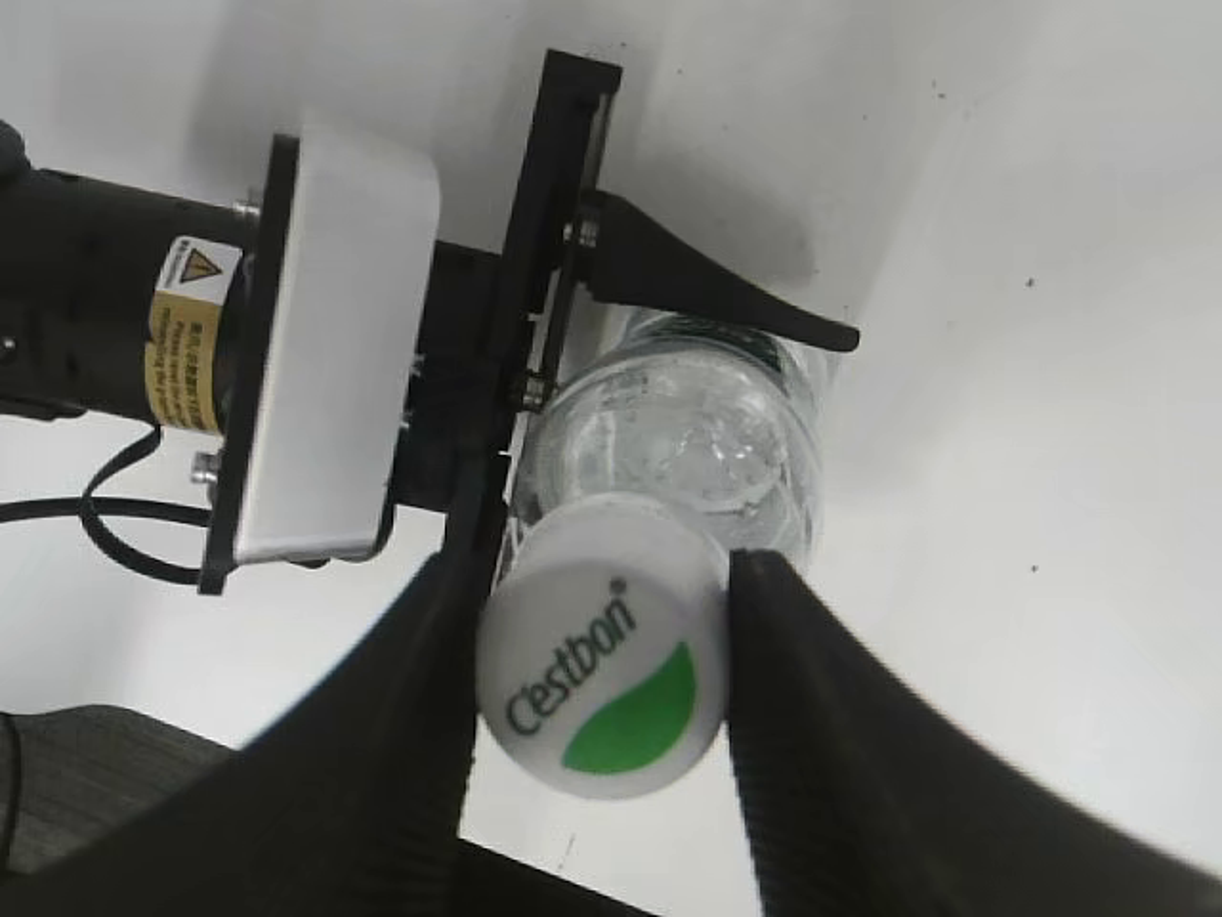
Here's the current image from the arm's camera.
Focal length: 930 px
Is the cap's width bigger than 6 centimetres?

no

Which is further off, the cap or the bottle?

the bottle

